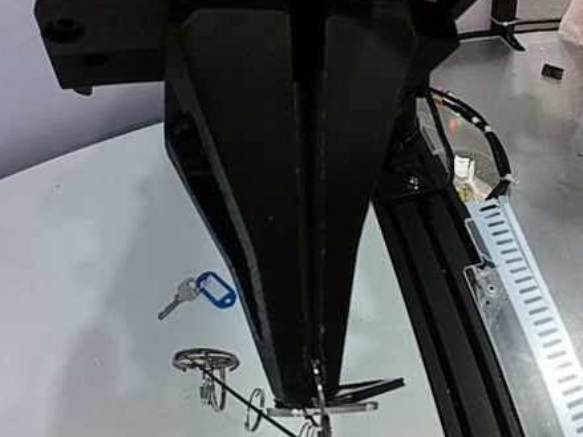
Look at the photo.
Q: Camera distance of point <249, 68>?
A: I'd say 74 mm.
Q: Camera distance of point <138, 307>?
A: I'd say 430 mm.
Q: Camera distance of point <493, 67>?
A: I'd say 580 mm.
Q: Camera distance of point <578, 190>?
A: I'd say 414 mm.
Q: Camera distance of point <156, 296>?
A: I'd say 435 mm.
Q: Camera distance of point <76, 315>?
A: I'd say 440 mm.
